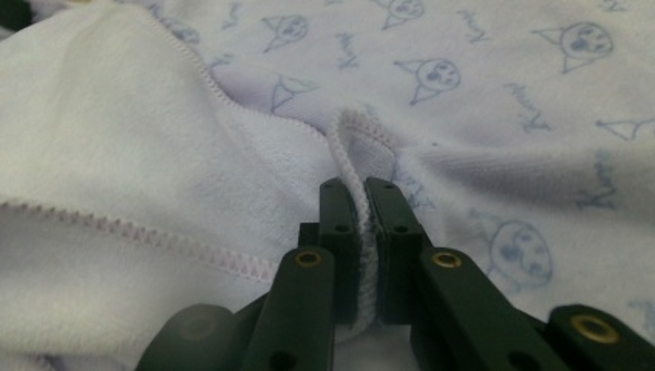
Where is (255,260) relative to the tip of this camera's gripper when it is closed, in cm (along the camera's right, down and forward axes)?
(-3.4, 2.1, 0.9)

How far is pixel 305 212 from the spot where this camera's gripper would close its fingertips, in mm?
21

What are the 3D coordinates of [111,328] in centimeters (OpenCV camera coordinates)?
(-6.6, 4.4, 10.2)

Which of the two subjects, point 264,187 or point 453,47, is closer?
point 264,187

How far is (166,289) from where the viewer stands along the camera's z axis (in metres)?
0.118

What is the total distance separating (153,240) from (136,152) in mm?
55

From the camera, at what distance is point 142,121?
0.547 ft

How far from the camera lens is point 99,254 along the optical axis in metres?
0.121

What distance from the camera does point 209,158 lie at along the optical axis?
15.3 cm

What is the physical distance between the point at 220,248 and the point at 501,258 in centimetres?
10.1

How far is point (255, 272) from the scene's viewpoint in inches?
4.61

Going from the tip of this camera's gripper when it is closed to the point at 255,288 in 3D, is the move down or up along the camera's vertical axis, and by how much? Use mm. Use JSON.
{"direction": "down", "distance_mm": 28}

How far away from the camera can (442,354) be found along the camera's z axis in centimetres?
6.5

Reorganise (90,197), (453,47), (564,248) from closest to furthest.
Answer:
(564,248)
(90,197)
(453,47)

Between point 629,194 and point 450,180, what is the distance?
0.184 feet

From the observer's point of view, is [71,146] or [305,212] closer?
[305,212]

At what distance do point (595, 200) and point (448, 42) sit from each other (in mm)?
101

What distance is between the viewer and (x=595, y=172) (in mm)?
111

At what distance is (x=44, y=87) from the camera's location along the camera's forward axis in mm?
186

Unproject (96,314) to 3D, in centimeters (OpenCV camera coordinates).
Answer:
(-7.3, 4.1, 10.6)

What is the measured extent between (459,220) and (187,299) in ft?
0.336

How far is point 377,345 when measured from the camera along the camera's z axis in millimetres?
95

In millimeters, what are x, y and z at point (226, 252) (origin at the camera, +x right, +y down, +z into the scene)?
(-37, 25, 125)

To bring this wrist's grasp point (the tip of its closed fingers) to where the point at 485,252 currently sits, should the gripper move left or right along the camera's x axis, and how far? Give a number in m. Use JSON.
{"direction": "right", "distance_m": 0.048}

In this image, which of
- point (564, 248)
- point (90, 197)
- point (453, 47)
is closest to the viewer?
point (564, 248)

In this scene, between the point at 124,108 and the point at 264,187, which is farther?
the point at 124,108

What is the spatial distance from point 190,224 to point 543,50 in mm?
184
